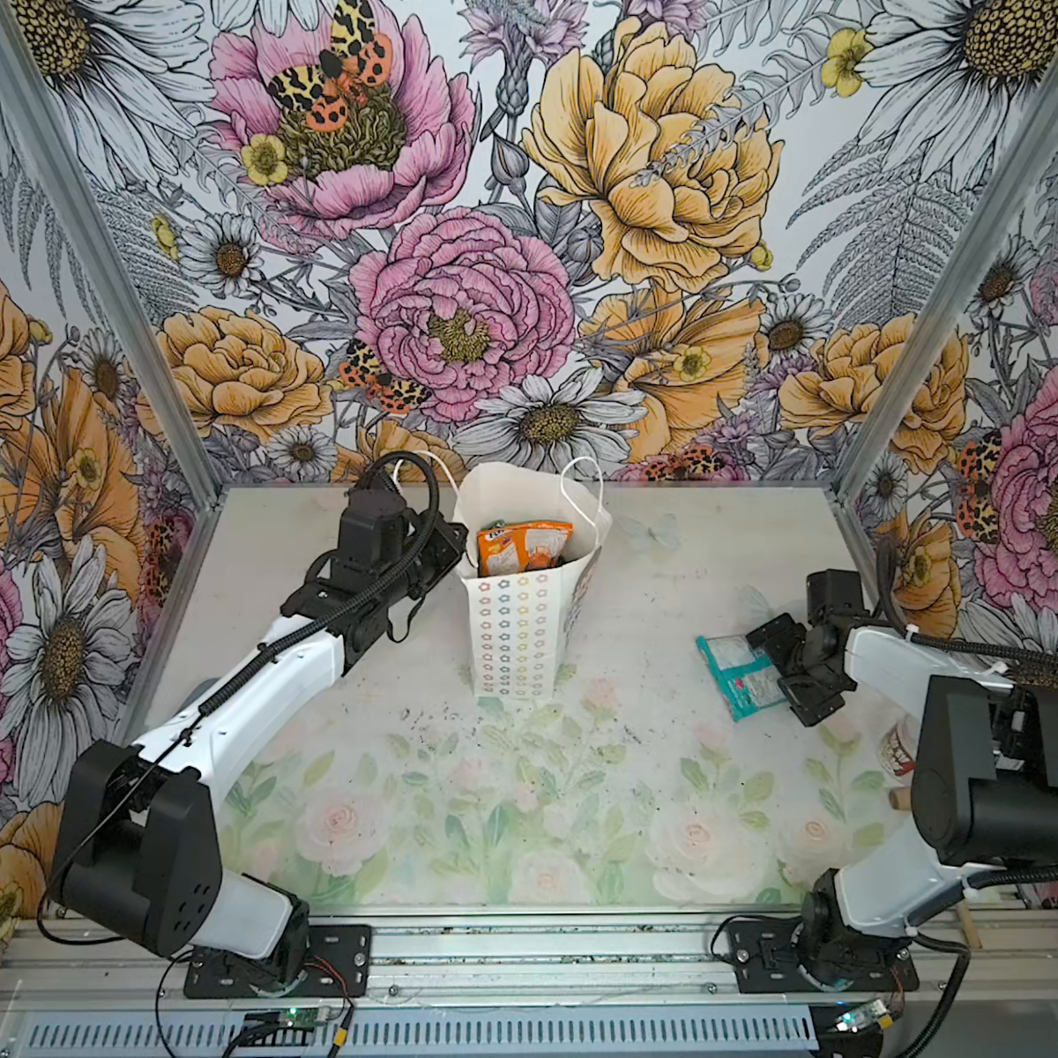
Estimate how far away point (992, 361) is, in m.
0.914
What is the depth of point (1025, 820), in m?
0.468
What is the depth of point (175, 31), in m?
0.749
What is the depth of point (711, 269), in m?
0.960
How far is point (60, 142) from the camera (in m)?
0.811
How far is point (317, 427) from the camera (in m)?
1.177
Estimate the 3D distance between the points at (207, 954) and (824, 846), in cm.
74.7
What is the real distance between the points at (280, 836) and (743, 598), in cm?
76.8
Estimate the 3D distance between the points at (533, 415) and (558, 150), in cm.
41.2
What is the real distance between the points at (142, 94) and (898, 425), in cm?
119.3
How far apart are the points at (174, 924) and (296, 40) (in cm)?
87.9
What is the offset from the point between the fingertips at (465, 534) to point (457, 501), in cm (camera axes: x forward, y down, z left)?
0.5, -4.3, 1.0
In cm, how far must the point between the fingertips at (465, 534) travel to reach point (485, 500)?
11.5
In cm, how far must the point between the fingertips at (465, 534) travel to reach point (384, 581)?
25.3
